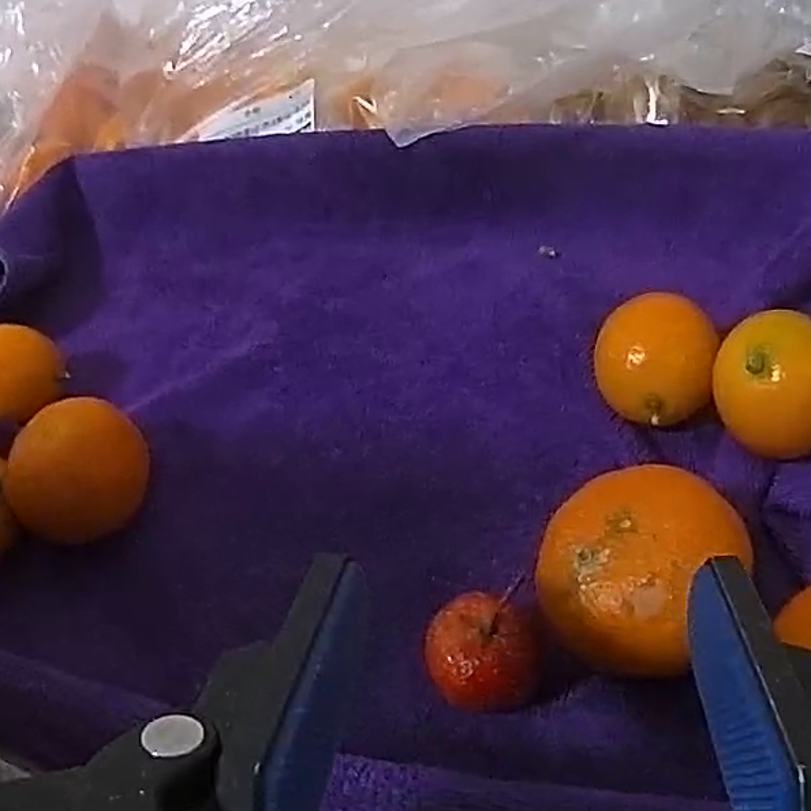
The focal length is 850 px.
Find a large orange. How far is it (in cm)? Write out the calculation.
Position in the image: (642, 568)
Opposite edges: (580, 659), (691, 472)
Size in pixels = √((691 - 580)² + (659 - 472)²) = 217 px
Real size ≈ 4.0 cm
Distance = focal length × real size / size in pixels = 850 × 4.0 / 217 = 15.7 cm
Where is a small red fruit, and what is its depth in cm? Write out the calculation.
Position in the image: (485, 650)
Opposite edges: (422, 652), (549, 652)
Size in pixels = 549 - 422 = 127 px
Real size ≈ 2.4 cm
Distance = focal length × real size / size in pixels = 850 × 2.4 / 127 = 16.1 cm
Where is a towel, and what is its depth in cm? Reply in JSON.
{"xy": [376, 281], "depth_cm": 26.4}
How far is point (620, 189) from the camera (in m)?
0.26
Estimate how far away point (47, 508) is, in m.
0.18
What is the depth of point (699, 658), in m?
0.11
